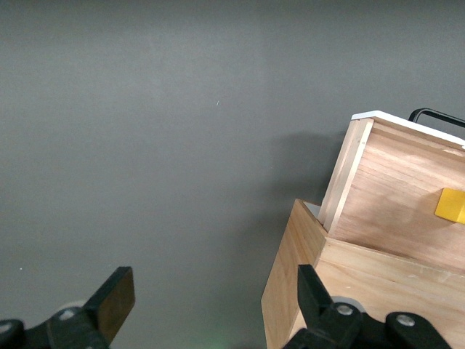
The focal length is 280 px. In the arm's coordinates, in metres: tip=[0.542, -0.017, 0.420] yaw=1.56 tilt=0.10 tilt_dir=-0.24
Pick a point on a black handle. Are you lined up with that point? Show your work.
Black handle: at (429, 112)
Spot straight below the gripper: (234, 169)
Gap right in the picture ≈ 0.300 m
Gap up in the picture ≈ 0.106 m
Picture right, in the arm's axes = (cos(yaw), sin(yaw)) = (cos(1.56), sin(1.56)) = (0.011, 1.000)
Picture up, in the arm's axes = (-sin(yaw), cos(yaw)) = (-1.000, 0.011)
Move = gap right · picture right + gap up · picture up = 0.300 · (0.011, 1.000) + 0.106 · (-1.000, 0.011) = (-0.103, 0.301) m
Goal = tip + move = (0.542, -0.017) + (-0.103, 0.301) = (0.439, 0.284) m
Distance to move = √((-0.103)² + 0.301²) = 0.318 m
Lined up (within 0.02 m)? 0.318 ≥ 0.02, so no
